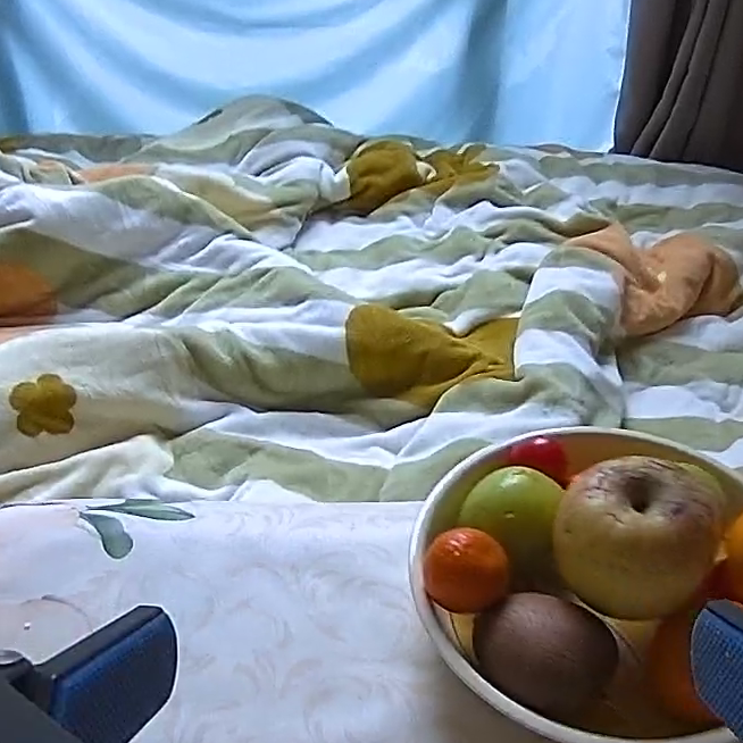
**When the kiwi at 544,651 is moved to the green apple at 512,502, is the motion up or down in the image?**
Up.

**Is the width of the kiwi at 544,651 over 10 cm?**
No.

**To be horizontally centred in the wrist-camera photo, does the green apple at 512,502 need to move right or left?**
Left.

